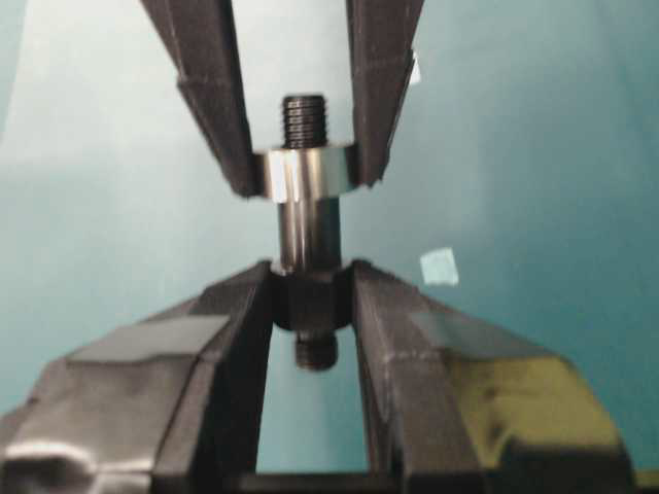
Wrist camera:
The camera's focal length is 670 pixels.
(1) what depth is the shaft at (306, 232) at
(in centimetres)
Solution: 13.9 cm.
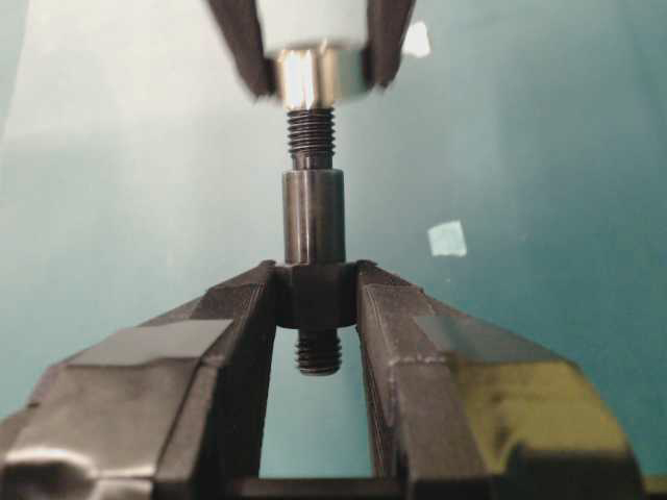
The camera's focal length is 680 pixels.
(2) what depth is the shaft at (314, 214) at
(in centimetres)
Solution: 14.6 cm.
